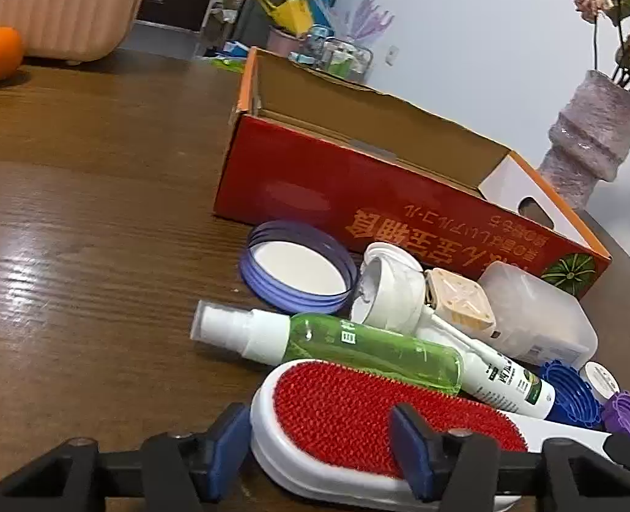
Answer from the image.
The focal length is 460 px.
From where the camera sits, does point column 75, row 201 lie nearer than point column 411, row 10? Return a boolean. True
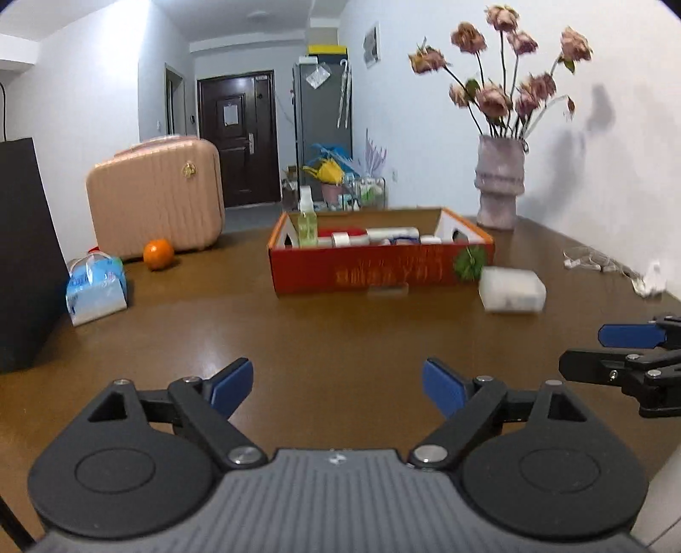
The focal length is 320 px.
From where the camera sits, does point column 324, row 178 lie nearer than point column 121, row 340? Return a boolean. False
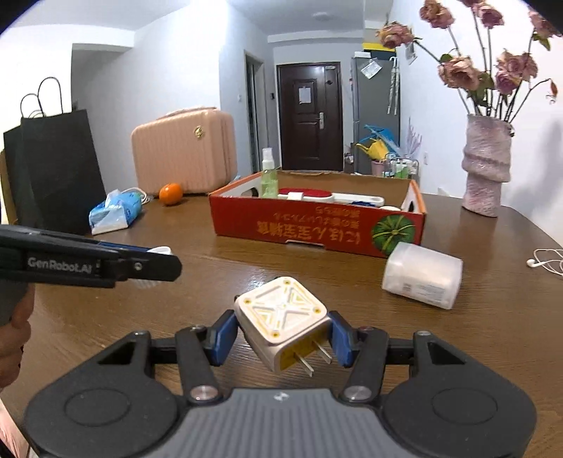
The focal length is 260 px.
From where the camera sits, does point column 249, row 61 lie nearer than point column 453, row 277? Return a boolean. False
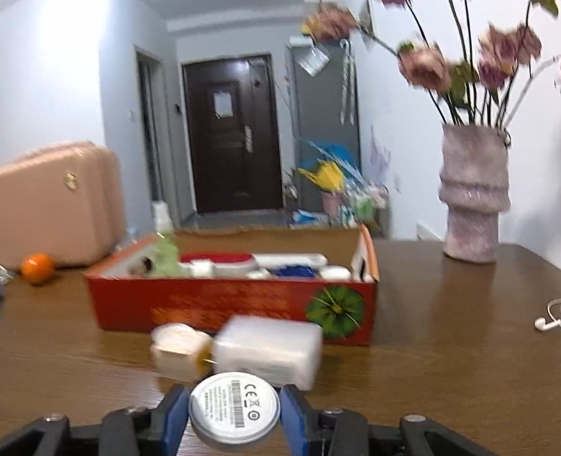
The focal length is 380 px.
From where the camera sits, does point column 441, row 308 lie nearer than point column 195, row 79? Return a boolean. True
